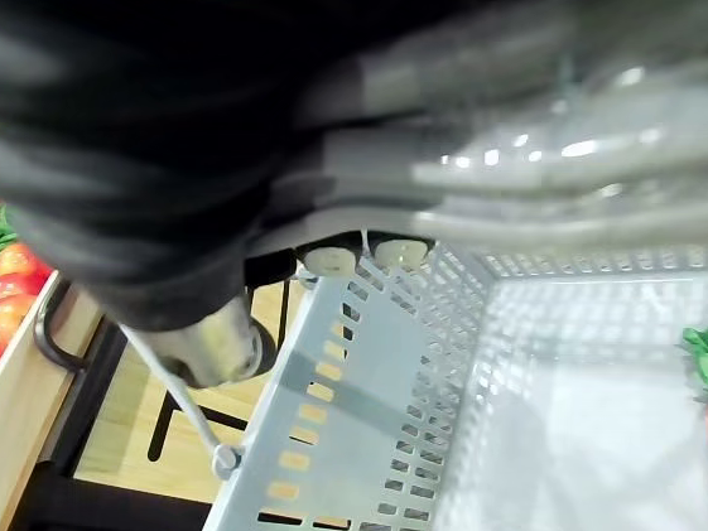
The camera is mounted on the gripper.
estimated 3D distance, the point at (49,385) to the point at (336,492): 15.0 in
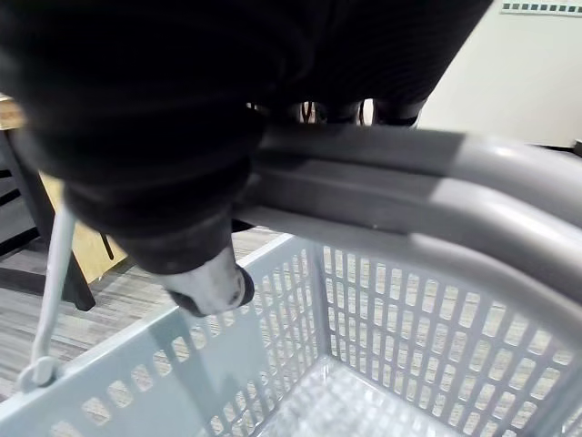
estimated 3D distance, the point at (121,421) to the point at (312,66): 8.6 in
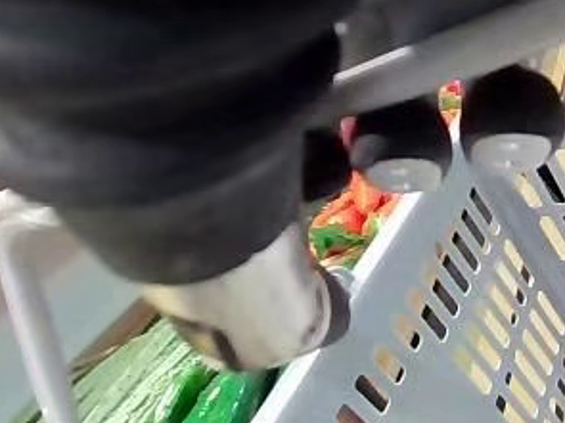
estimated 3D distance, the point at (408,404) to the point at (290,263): 7.0 in
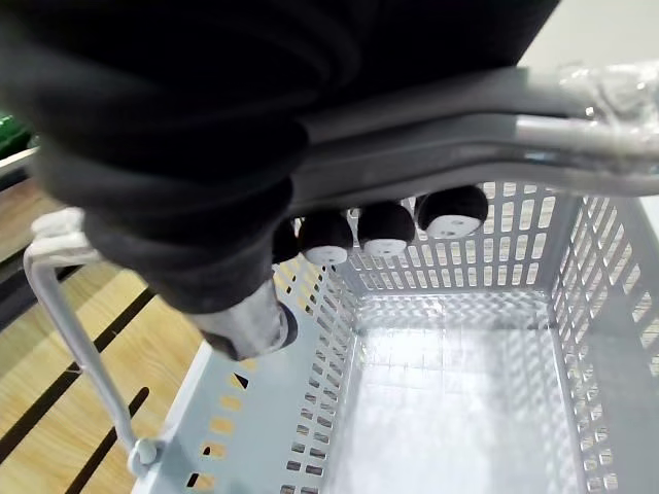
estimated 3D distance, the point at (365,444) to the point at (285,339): 10.7 in
